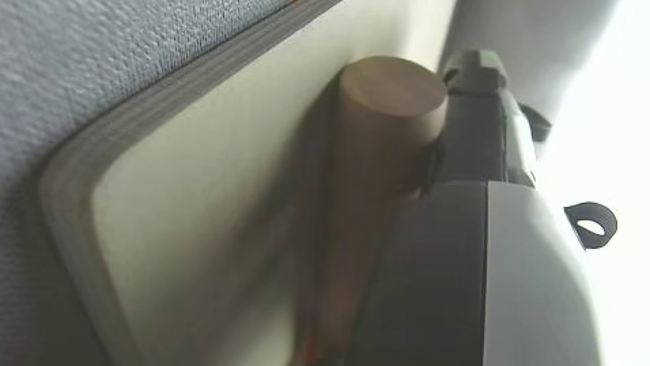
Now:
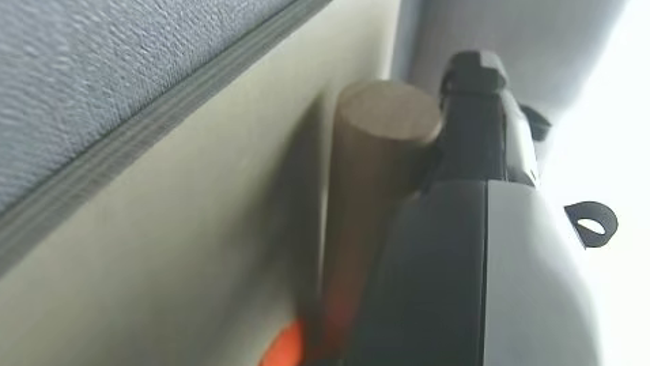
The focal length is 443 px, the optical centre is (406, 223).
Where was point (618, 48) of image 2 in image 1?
[619, 18]
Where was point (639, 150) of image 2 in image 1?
[634, 109]
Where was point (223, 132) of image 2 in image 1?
out of view
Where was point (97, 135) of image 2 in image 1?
out of view
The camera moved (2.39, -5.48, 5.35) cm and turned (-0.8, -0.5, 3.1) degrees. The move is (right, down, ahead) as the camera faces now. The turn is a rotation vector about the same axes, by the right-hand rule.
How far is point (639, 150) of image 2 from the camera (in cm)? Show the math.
In image 1: (634, 109)
Lens distortion: small
With the camera's turn undone = (634, 109) rotated by (0.8, 0.5, -3.1) degrees = (633, 89)
Parallax in y = 89 − 150 = -61 px
Pixels from centre = 89 − 223 = -134 px
Depth = (focal length × move down − pixels from centre × move ahead) ÷ parallax = (443 × (-5.48) − (-134) × 5.35) ÷ (-61) = (-2427.64 − (-716.9)) ÷ (-61) = -1710.74 ÷ (-61) = 28.0 cm
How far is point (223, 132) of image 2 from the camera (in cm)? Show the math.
In image 1: out of view, so can't triangulate
Estimated depth ≈ 7.3 cm
